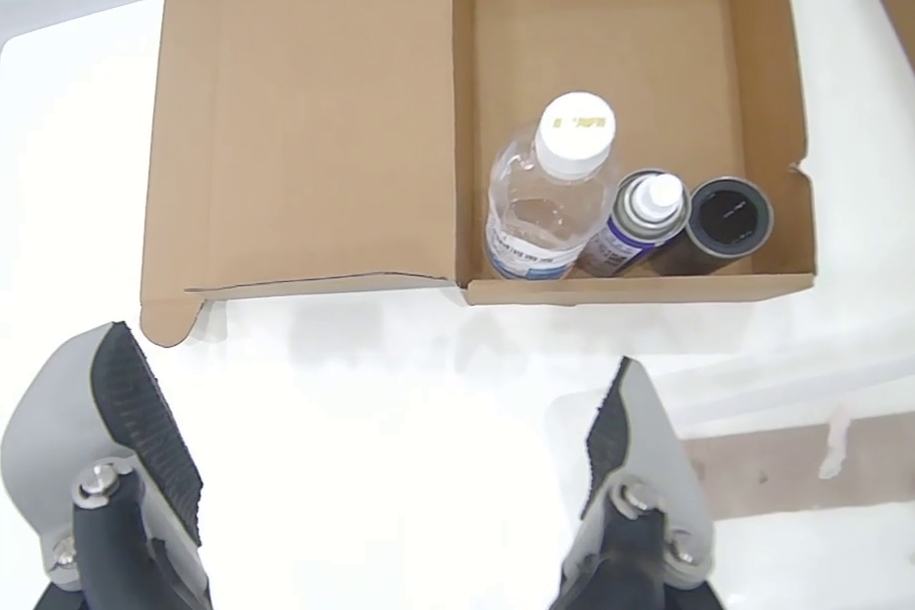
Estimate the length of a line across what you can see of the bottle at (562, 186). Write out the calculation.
Actual size ≈ 6.0 cm
Endpoints: (489, 180), (613, 191)
Apparent size = √((613 − 489)² + (191 − 180)²) = 124 px
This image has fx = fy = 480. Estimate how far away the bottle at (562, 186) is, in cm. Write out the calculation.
Distance = focal length × actual size ÷ apparent size = 480 × 6.0 ÷ 124 = 23.2 cm
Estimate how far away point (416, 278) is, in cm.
30.1
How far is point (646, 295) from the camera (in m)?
0.314
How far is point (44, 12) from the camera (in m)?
1.438
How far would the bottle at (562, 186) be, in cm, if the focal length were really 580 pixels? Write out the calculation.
Distance = focal length × actual size ÷ apparent size = 580 × 6.0 ÷ 124 = 28.1 cm
